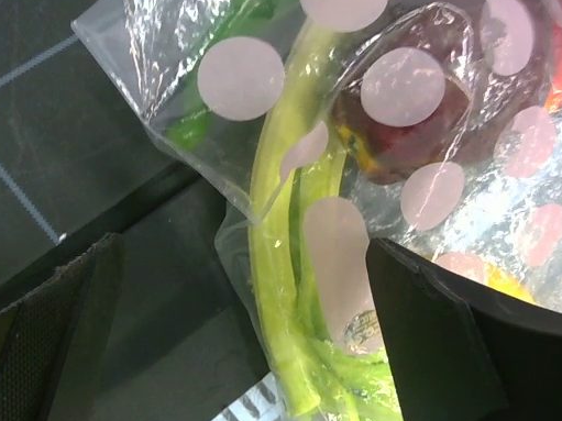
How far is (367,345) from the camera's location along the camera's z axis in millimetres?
172

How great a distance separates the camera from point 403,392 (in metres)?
0.12

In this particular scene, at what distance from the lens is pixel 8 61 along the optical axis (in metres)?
0.18

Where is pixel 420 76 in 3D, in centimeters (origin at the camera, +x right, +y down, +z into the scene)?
(4.3, -4.1, 13.4)

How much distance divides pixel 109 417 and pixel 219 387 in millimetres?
53

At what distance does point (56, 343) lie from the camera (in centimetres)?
9.6

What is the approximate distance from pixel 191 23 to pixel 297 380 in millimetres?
148

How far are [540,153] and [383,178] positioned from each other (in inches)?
2.39

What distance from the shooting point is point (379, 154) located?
14.6 cm

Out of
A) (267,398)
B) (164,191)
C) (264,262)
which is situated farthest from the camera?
(267,398)

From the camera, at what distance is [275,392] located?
0.747ft

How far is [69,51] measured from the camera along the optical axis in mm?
184

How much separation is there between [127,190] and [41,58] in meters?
0.07

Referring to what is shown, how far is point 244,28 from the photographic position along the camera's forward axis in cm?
12.4

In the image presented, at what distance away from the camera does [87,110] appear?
0.620 ft

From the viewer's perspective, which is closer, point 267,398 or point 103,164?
point 103,164

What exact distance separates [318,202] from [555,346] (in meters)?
0.10

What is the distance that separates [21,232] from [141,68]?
111 mm

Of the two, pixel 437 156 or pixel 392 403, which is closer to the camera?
pixel 437 156

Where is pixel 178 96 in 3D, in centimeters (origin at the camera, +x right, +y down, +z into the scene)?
(-3.0, -3.3, 12.3)

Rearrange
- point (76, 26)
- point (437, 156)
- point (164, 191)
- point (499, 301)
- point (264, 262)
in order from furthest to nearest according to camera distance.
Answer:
point (164, 191) → point (264, 262) → point (437, 156) → point (76, 26) → point (499, 301)

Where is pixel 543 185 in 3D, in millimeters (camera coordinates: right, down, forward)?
(98, -10, 166)

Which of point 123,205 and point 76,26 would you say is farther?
point 123,205
